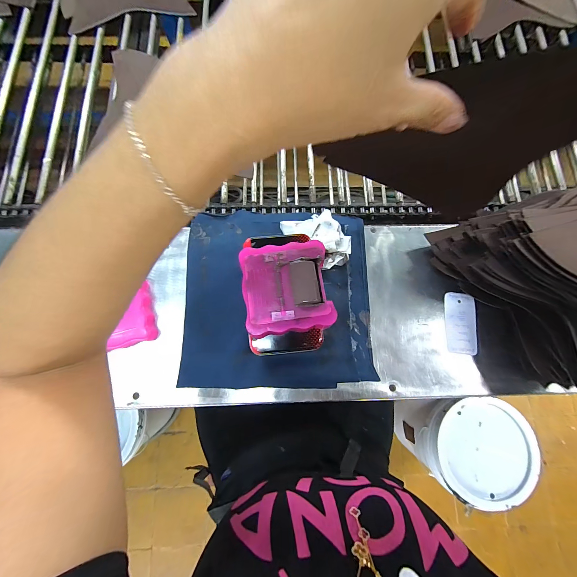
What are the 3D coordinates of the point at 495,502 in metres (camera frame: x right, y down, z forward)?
(0.579, 0.599, 0.725)

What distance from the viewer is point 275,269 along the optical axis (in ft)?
1.028

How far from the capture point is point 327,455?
406 millimetres

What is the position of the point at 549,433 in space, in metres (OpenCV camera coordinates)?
(1.121, 0.623, 1.112)

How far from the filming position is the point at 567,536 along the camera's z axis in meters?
1.029

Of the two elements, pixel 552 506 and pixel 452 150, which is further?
pixel 552 506

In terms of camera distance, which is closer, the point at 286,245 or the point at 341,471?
the point at 286,245

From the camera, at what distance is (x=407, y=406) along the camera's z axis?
0.975m

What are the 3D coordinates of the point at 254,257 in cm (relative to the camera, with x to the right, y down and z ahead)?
(-4.2, -3.8, 31.7)

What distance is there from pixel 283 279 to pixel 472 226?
31.3 centimetres

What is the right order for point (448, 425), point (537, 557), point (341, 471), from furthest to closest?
point (537, 557), point (448, 425), point (341, 471)

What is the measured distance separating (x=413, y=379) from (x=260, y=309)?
0.290 m

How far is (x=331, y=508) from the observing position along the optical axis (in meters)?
0.238

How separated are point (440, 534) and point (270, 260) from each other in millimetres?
305

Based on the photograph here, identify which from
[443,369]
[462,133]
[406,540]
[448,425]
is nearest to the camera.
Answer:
[406,540]

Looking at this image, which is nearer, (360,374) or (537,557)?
(360,374)

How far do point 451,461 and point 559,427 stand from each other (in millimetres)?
858

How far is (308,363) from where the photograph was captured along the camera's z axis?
40.9cm

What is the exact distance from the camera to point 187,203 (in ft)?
0.373

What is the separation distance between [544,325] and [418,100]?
436 mm

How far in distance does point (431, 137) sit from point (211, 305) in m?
0.388

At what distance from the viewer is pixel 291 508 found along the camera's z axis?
234 mm

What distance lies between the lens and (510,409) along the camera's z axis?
2.539ft
